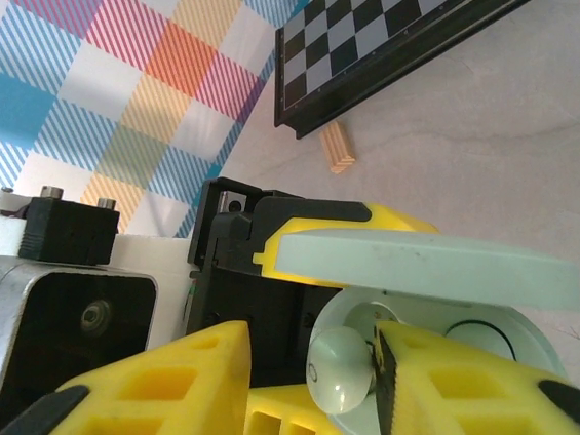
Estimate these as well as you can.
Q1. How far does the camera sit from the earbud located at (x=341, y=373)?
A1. 89 millimetres

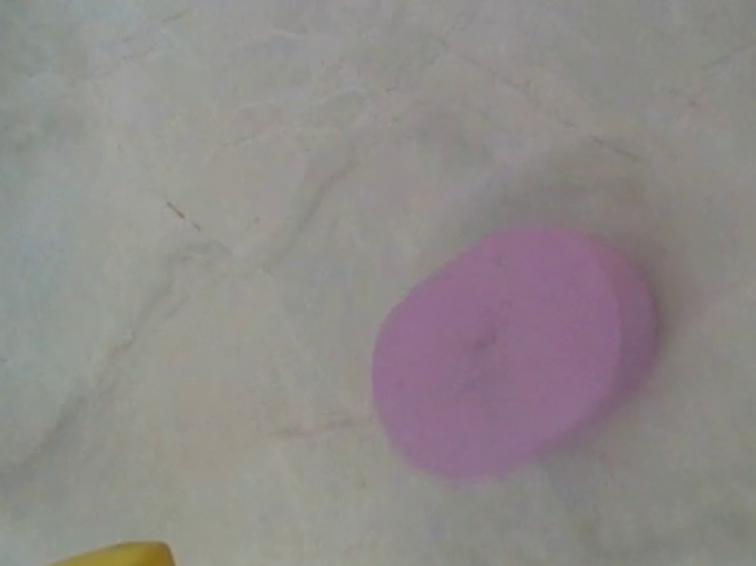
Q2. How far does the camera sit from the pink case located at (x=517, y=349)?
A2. 163 millimetres

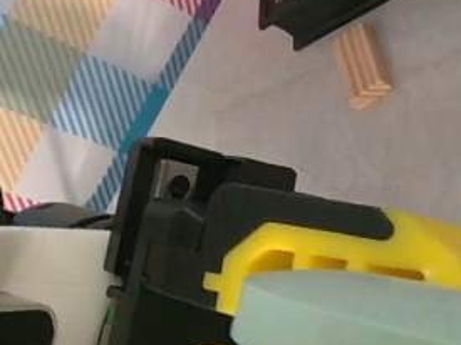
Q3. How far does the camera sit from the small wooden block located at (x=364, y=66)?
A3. 458 millimetres

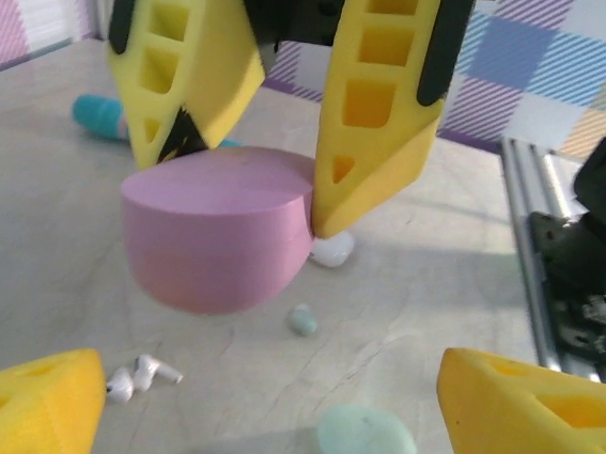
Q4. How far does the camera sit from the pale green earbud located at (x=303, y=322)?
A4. 326 millimetres

